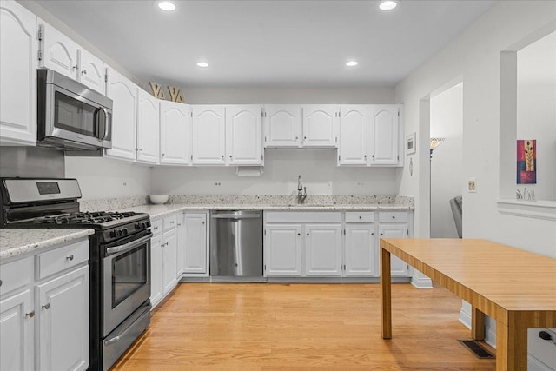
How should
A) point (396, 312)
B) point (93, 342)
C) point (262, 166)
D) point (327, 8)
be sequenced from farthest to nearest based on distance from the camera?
point (262, 166) → point (396, 312) → point (327, 8) → point (93, 342)

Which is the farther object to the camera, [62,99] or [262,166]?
[262,166]

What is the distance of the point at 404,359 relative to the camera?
7.79 ft

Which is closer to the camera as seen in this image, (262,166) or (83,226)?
(83,226)

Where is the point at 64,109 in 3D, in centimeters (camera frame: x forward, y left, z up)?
(222, 137, 49)

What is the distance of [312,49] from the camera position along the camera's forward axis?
3.42 m

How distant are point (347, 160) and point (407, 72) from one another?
50.3 inches

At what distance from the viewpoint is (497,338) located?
4.04ft

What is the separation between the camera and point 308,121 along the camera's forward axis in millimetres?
4504

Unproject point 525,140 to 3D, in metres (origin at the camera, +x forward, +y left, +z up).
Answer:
(3.96, -2.84, 0.52)

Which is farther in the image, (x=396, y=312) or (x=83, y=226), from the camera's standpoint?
(x=396, y=312)

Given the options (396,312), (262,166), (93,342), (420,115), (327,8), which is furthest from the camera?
(262,166)

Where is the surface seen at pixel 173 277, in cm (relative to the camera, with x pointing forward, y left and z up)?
(370, 112, -99)

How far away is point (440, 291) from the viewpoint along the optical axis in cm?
390

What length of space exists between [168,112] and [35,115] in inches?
90.3

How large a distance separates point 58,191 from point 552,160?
496 centimetres

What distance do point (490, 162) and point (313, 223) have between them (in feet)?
6.74

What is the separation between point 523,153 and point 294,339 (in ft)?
11.1

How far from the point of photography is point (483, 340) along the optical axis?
2674mm

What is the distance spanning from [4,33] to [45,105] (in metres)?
0.41

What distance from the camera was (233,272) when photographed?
418 cm

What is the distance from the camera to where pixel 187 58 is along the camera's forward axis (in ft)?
12.1

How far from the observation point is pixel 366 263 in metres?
4.19
